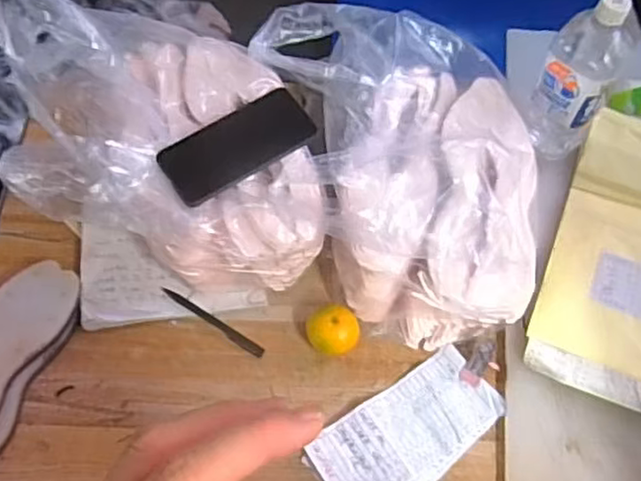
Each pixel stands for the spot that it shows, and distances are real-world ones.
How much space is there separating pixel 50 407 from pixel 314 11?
52.7 cm

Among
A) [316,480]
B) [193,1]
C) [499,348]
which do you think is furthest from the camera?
[193,1]

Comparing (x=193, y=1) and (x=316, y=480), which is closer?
(x=316, y=480)

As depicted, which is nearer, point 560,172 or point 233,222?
point 233,222

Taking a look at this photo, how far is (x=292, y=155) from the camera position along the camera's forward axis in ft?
2.279

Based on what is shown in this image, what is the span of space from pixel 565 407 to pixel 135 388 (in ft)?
1.498

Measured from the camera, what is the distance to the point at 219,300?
736 mm

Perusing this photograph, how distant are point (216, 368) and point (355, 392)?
0.509ft

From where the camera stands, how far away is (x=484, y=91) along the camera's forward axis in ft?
2.418

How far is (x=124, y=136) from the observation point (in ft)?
2.221

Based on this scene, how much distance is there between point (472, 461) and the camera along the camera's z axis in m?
0.662

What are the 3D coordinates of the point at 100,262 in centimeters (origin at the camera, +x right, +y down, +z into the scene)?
(-25.7, 2.6, 75.2)

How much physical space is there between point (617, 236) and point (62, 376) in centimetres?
64.3

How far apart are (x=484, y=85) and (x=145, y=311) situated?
461mm

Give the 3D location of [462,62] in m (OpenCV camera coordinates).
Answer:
(0.164, -0.206, 0.764)

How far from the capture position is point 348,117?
0.734 m

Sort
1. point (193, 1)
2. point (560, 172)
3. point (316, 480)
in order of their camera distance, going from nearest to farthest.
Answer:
point (316, 480) → point (560, 172) → point (193, 1)

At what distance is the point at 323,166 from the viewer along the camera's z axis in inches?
27.51

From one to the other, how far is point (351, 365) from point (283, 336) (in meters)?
0.083

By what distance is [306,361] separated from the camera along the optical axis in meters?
0.717

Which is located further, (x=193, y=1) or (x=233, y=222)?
(x=193, y=1)

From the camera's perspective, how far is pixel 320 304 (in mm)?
749

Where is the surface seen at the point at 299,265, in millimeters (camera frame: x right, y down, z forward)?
(-23, 28, 725)
